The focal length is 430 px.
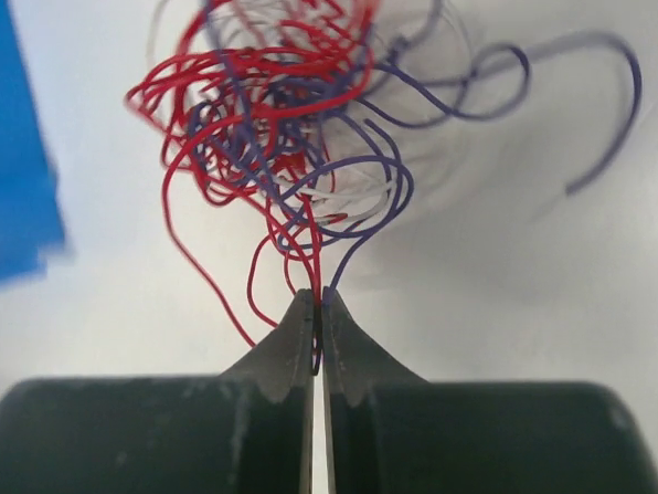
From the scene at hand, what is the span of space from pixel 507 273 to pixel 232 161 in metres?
0.11

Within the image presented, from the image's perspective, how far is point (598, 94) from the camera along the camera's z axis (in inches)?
5.42

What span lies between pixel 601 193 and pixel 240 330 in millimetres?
187

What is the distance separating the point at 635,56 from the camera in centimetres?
13.1

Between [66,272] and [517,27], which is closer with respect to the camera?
[517,27]

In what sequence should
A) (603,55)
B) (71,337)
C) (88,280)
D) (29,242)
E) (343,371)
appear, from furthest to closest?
(71,337)
(88,280)
(29,242)
(603,55)
(343,371)

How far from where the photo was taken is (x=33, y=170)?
0.30 metres

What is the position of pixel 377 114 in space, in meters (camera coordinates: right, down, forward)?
(0.020, -0.054, 0.176)

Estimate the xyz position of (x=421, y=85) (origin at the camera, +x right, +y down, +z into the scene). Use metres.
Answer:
(0.035, -0.062, 0.166)

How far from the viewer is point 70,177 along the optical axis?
0.992ft

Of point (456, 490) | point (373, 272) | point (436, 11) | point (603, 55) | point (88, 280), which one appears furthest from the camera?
point (88, 280)

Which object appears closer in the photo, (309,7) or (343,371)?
(343,371)

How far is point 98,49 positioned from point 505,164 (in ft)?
0.80

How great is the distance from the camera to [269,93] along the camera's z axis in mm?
148

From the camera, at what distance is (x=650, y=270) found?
141mm

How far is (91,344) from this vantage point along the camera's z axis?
34.1 cm

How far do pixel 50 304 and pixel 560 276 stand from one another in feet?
1.27

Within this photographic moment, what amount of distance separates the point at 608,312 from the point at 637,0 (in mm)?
98

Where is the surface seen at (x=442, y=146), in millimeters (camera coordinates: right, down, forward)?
(44, -39, 167)

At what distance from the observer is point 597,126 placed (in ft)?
0.46

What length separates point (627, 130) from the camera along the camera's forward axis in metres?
0.14

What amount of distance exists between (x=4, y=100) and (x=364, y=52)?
0.876 ft
